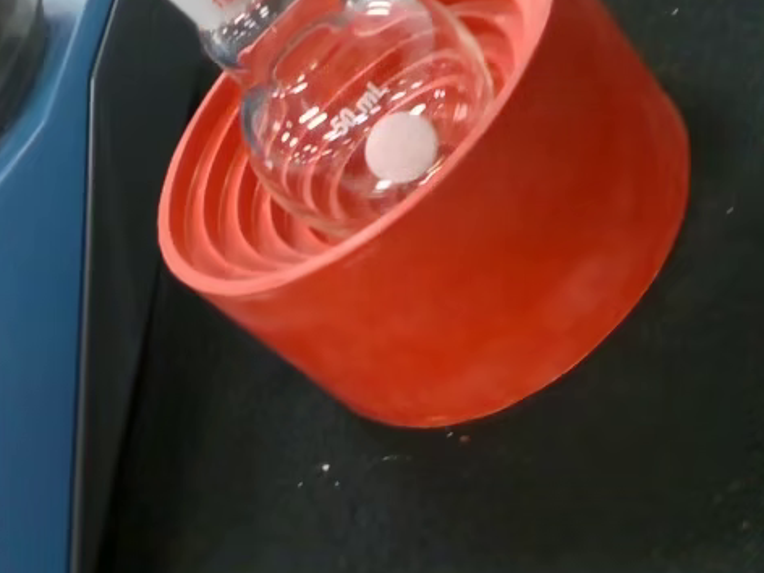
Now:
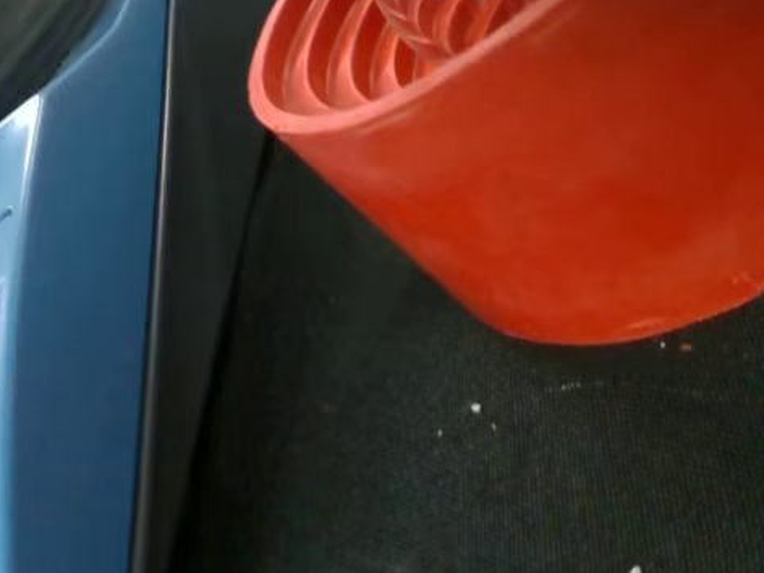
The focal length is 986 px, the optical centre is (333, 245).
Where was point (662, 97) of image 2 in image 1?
[437, 294]
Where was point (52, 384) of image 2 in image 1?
[5, 447]
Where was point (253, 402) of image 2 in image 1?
[162, 439]
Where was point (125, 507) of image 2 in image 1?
[63, 539]
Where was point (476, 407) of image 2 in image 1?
[326, 466]
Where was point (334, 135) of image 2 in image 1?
[219, 296]
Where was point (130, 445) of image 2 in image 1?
[66, 489]
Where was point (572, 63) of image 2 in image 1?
[376, 276]
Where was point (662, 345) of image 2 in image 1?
[450, 433]
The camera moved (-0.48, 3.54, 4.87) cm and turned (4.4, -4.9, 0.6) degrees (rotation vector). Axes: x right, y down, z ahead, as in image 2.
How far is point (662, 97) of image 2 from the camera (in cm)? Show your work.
Same point in image 1: (437, 294)
Lens distortion: small
Without the rotation = (437, 294) rotated by (-4.4, 4.9, -0.6) degrees = (525, 370)
Parallax in y = 370 − 97 = 273 px
Pixels from centre = 370 − 245 = 125 px
Depth = (focal length × move down − pixels from centre × move ahead) ÷ parallax = (986 × 3.54 − 125 × 4.87) ÷ 273 = (3490.44 − 608.75) ÷ 273 = 2881.69 ÷ 273 = 10.6 cm
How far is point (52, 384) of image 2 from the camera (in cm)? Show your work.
Same point in image 1: (5, 447)
Lens distortion: small
Without the rotation = (5, 447) rotated by (-4.4, 4.9, -0.6) degrees = (94, 524)
Parallax in y = 524 − 384 = 140 px
Pixels from centre = 524 − 245 = 279 px
Depth = (focal length × move down − pixels from centre × move ahead) ÷ parallax = (986 × 3.54 − 279 × 4.87) ÷ 140 = (3490.44 − 1358.73) ÷ 140 = 2131.71 ÷ 140 = 15.2 cm
